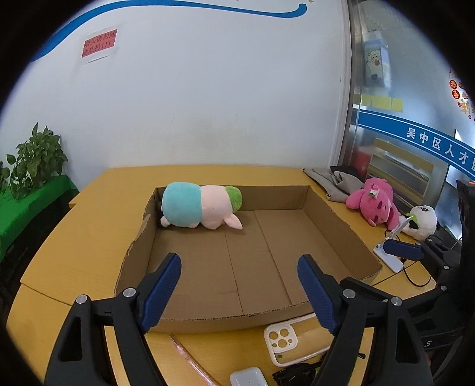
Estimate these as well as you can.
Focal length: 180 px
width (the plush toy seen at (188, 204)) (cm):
8.4
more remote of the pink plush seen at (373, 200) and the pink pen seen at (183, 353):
pink plush
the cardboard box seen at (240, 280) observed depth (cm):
31.5
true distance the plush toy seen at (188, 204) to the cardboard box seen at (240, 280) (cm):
18.9
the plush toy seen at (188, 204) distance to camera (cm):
38.1
